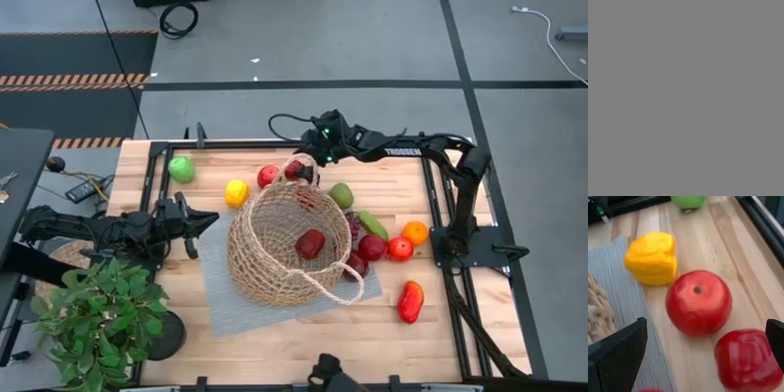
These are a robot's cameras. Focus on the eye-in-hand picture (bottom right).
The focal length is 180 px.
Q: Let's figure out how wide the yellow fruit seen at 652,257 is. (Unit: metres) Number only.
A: 0.075
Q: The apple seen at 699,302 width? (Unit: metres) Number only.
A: 0.073
